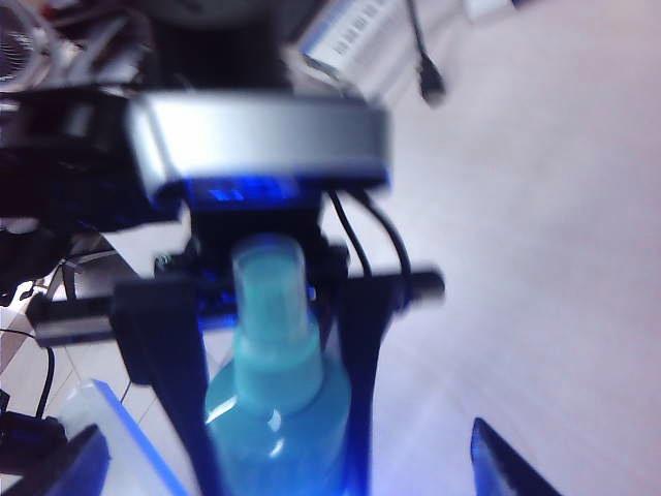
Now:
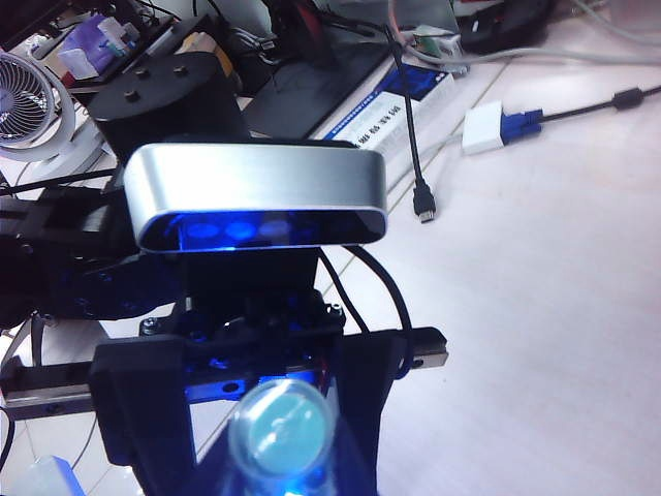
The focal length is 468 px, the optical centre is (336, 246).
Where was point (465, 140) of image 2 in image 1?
[471, 8]
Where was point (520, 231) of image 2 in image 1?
[534, 101]
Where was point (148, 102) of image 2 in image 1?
moved
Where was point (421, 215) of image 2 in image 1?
[429, 98]
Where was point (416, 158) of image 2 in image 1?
[420, 38]
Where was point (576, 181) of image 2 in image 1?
[596, 37]
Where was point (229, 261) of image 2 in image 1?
moved
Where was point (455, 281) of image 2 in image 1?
[467, 162]
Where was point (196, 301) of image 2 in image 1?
moved
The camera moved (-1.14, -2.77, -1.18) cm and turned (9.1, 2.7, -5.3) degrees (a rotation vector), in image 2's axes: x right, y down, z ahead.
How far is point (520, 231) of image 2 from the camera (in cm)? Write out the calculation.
Same point in image 1: (534, 101)
Lens distortion: small
With the camera's turn undone = (534, 101) rotated by (-9.1, -2.7, 5.3) degrees = (511, 198)
Disparity in y = 198 - 231 = -33 px
Pixels from centre = 198 - 246 = -48 px
Depth = (focal length × move down - pixels from centre × move ahead) / disparity = (468 × (-2.77) - (-48) × (-1.18)) / (-33) = (-1296.36 - 56.64) / (-33) = -1353 / (-33) = 41.0 cm
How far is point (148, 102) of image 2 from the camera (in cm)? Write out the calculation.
Same point in image 1: it moved, so can't triangulate
Depth ≈ 20.9 cm
